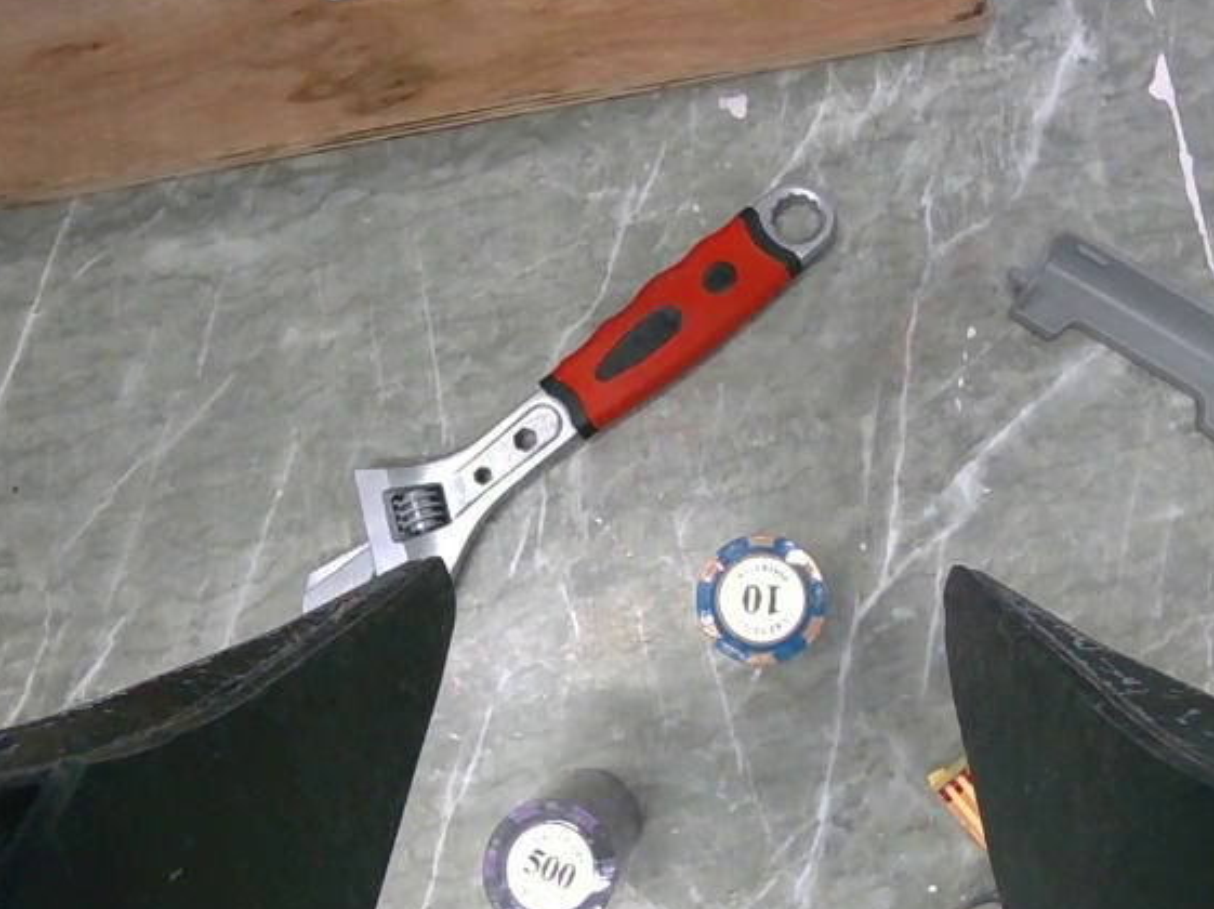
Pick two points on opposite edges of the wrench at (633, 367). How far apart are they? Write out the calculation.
Actual size ~ 24.7 cm
Endpoints: (306, 589), (833, 233)
Size in pixels = sqrt((833 - 306)**2 + (589 - 233)**2) = 636 px
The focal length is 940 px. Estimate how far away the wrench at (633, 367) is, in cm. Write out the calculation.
Depth = focal length * actual size / size in pixels = 940 * 24.7 / 636 = 36.5 cm
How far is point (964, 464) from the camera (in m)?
0.361
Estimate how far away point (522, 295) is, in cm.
37.7
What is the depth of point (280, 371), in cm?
37.5
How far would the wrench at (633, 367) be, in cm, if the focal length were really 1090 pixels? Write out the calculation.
Depth = focal length * actual size / size in pixels = 1090 * 24.7 / 636 = 42.3 cm
